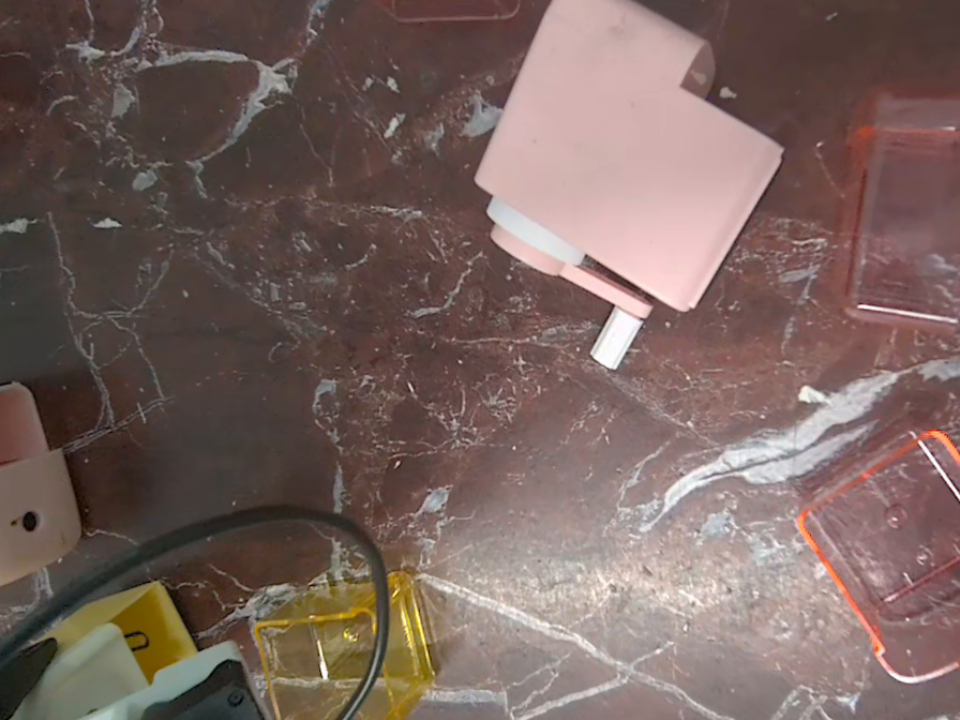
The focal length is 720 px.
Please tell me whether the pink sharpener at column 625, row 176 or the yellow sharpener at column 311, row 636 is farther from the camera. yellow sharpener
